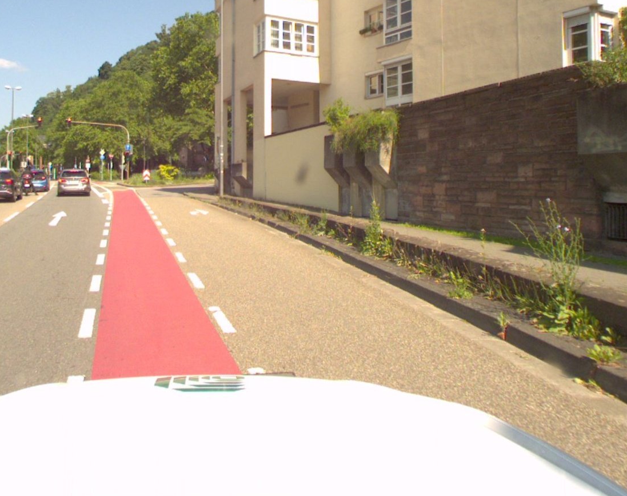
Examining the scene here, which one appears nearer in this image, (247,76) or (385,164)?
(385,164)

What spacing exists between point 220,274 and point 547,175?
6.32 m

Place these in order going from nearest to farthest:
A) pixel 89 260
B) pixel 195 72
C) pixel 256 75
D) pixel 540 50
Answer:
pixel 89 260 < pixel 540 50 < pixel 256 75 < pixel 195 72

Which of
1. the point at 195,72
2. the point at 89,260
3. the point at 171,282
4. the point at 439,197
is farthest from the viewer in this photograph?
the point at 195,72

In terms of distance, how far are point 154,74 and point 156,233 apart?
53.8 meters

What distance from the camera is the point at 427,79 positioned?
67.0 ft

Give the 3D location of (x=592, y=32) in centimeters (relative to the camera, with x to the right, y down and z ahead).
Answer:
(728, -579, 1627)

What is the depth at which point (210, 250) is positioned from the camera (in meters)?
10.2

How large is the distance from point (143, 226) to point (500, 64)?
12071mm

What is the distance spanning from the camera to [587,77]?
969 centimetres

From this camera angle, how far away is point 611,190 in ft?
33.1

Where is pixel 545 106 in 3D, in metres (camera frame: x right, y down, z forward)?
(4.00, -2.56, 10.85)

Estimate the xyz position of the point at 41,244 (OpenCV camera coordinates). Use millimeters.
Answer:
(-5654, 3, 10705)

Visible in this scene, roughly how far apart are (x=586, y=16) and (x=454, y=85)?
4.30m

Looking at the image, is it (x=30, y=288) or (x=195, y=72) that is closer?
(x=30, y=288)

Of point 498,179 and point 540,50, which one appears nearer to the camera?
point 498,179

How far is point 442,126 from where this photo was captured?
13.4 m

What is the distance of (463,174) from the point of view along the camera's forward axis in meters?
12.9

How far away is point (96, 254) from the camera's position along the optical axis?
9.65 m

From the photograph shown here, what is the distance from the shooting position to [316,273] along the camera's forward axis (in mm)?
8294

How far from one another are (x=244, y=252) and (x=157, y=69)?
5730 cm

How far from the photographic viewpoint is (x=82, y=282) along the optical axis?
7.27 metres

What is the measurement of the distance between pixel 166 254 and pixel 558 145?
23.3 ft
